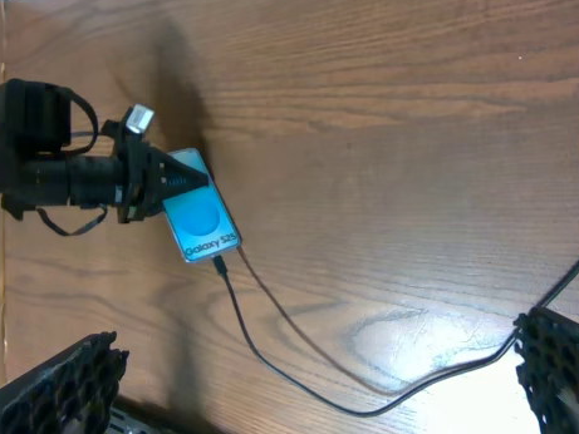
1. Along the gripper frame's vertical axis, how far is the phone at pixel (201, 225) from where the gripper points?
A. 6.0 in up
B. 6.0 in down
B.
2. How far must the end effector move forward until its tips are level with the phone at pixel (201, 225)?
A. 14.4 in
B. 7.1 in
A.
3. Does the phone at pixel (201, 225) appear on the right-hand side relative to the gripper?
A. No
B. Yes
A.
